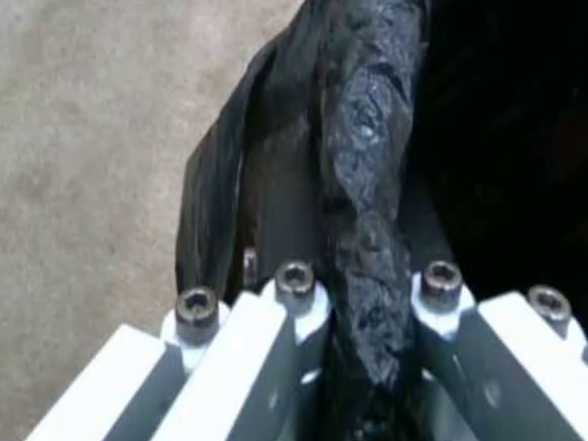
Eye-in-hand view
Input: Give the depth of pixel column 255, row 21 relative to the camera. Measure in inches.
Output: ~30.3 in
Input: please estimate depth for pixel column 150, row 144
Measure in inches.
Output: ~23.3 in
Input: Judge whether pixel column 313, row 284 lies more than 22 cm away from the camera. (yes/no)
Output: no
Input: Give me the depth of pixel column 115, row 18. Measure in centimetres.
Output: ~67.5 cm
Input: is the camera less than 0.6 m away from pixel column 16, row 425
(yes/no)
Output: yes
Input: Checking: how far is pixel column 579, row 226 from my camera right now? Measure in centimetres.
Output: ~23.2 cm
